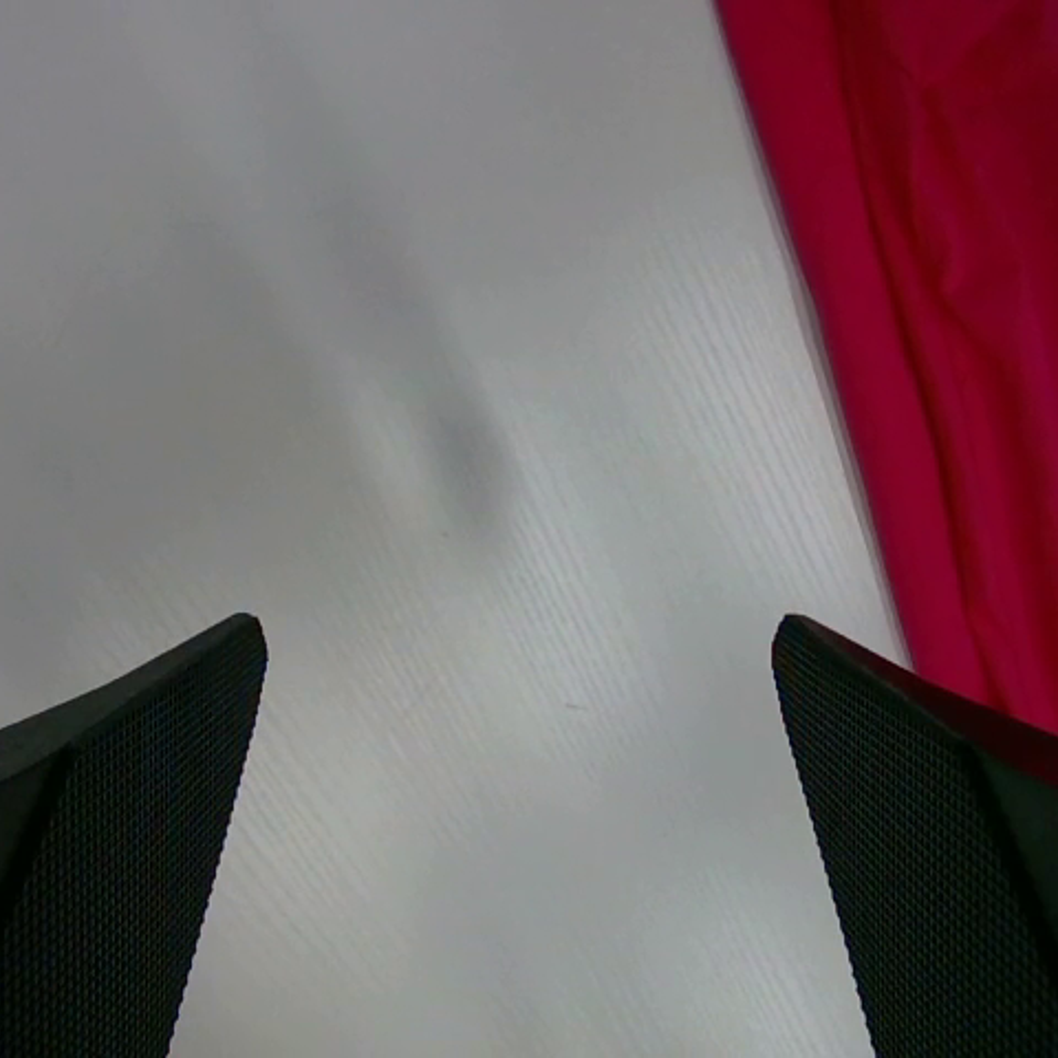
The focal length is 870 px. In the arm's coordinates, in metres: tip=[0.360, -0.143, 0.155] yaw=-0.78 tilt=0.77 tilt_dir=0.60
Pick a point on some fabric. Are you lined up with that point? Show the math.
Fabric: at (990, 166)
Going straight down, the gripper lands at: (441, 537)
Offset right in the picture ≈ 0.189 m
Offset up in the picture ≈ 0.126 m
Picture right, in the arm's axes = (cos(yaw), sin(yaw)) = (cos(-0.78), sin(-0.78)) = (0.711, -0.703)
Picture up, in the arm's axes = (-sin(yaw), cos(yaw)) = (0.703, 0.711)
Move = offset right · picture right + offset up · picture up = 0.189 · (0.711, -0.703) + 0.126 · (0.703, 0.711) = (0.223, -0.043) m
New position = tip + move = (0.360, -0.143) + (0.223, -0.043) = (0.583, -0.186) m
Length of the move = √(0.223² + (-0.043)²) = 0.227 m
Lined up (within 0.02 m)? 0.227 ≥ 0.02, so no
